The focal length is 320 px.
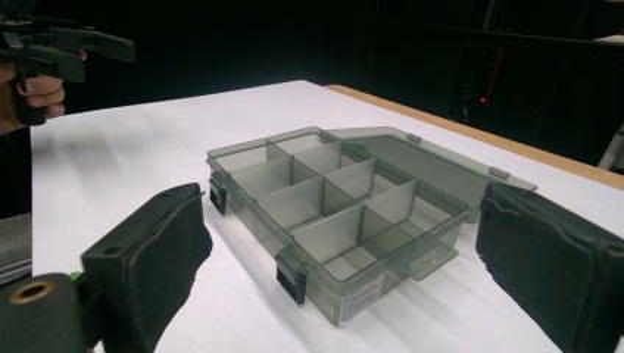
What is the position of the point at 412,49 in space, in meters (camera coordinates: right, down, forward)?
(0.453, -0.569, 1.426)

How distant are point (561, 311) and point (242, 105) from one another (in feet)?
1.823

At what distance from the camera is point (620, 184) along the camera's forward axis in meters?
0.370

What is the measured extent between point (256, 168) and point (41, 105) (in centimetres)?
26.3

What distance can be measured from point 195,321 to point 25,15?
37.3 centimetres

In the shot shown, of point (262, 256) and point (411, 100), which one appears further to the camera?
point (411, 100)

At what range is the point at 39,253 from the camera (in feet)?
0.791

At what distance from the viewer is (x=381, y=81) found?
5.238 feet

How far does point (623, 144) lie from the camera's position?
1236 mm

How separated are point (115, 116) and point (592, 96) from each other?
1.824 metres

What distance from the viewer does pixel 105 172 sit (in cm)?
34.9

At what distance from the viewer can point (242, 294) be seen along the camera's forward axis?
0.212 m

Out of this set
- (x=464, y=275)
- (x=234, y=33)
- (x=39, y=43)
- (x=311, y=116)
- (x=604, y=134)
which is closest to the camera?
(x=464, y=275)

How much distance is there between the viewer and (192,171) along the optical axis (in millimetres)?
357

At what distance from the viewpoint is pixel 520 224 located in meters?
0.077

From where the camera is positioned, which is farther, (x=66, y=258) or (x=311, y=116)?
(x=311, y=116)

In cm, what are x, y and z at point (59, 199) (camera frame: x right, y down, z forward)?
(-24.1, 2.2, 30.4)
